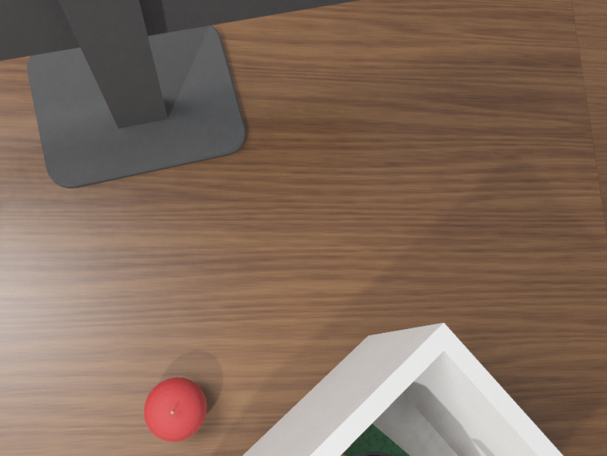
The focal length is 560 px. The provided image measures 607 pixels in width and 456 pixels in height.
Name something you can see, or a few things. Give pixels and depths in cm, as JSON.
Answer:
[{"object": "monitor", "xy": [130, 81], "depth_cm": 53.0}]

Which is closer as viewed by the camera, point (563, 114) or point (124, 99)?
point (124, 99)

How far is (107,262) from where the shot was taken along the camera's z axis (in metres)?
0.59

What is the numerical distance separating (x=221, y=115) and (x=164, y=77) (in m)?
0.08

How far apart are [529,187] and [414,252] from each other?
172 millimetres

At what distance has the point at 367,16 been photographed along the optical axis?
0.71 m

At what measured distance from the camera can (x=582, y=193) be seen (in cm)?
68.9

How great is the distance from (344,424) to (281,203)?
0.31 metres

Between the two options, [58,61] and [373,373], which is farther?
[58,61]

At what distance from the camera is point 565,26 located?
0.74 m

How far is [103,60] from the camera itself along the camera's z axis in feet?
1.59

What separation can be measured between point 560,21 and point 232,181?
0.49 meters

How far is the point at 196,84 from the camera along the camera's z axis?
0.64 metres

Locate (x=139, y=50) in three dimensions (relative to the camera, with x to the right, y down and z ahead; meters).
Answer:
(-0.143, -0.154, 0.485)

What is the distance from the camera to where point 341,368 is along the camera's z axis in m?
0.56

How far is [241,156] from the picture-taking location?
641mm

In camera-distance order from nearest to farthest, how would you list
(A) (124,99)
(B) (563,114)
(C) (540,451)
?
(C) (540,451), (A) (124,99), (B) (563,114)

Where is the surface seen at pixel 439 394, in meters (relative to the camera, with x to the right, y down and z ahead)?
(0.118, 0.144, 0.483)
